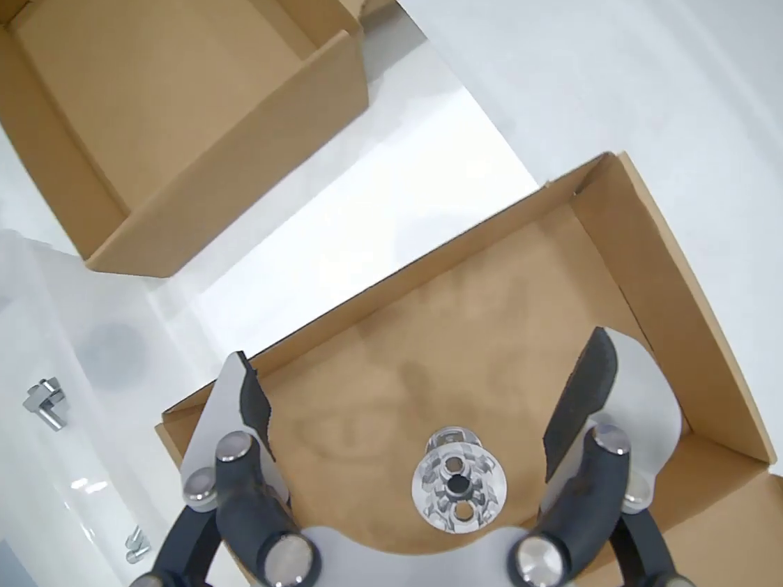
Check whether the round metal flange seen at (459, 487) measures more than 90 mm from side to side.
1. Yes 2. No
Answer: 2. No
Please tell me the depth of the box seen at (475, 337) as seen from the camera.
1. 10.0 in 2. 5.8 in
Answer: 1. 10.0 in
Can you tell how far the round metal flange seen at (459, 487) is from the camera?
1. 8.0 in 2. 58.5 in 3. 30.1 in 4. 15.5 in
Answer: 1. 8.0 in
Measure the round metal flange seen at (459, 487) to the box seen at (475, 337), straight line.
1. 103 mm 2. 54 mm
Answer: 1. 103 mm
